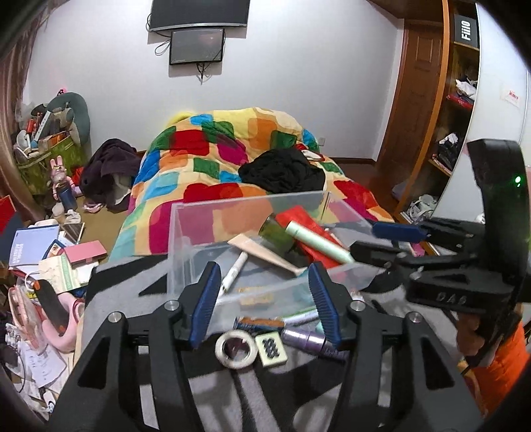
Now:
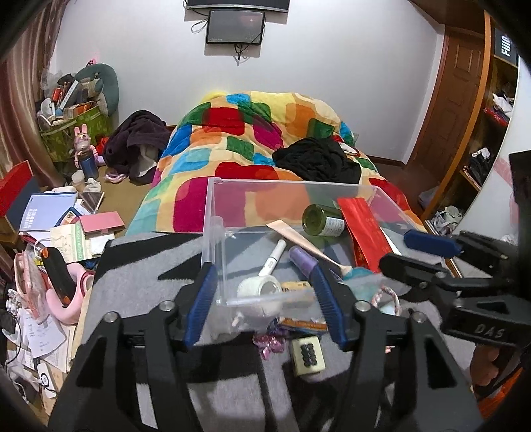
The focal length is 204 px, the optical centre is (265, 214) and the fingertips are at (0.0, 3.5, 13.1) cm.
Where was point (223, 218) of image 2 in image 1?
[191, 238]
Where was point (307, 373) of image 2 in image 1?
[271, 364]
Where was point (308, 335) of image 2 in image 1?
[268, 331]
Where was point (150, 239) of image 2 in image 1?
[130, 263]
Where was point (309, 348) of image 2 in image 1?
[270, 342]
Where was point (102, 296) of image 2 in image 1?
[93, 319]
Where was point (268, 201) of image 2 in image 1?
[232, 217]
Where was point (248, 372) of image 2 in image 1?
[220, 367]
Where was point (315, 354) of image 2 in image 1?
[276, 347]
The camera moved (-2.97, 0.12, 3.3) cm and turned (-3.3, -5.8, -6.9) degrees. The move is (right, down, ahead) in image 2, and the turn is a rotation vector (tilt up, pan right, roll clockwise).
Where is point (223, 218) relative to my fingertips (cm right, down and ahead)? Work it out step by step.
Match in image 1: (191, 238)
Lens distortion: too large to triangulate
Estimated depth ≈ 27.1 cm
Right of the camera = (x - centre x) · depth / focal length = (223 - 265) · 27.1 / 204 = -5.6 cm
Down from the camera = (y - centre y) · depth / focal length = (218 - 214) · 27.1 / 204 = 0.5 cm
Offset = (right, down, depth) - fingertips = (-5.6, 0.5, 27.1) - (0.0, 3.5, 13.1) = (-5.6, -3.0, 14.0) cm
Between the fingers? no
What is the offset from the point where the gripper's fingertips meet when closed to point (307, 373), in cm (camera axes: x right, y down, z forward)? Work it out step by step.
Match in image 1: (271, 364)
Lens distortion: too large to triangulate
Estimated depth ≈ 12.8 cm
Right of the camera ≈ 3.5 cm
Down from the camera ≈ 13.0 cm
Offset = (right, down, depth) - fingertips = (3.5, 13.0, 12.8) - (0.0, 3.5, 13.1) = (3.5, 9.5, -0.3) cm
Between the fingers? no
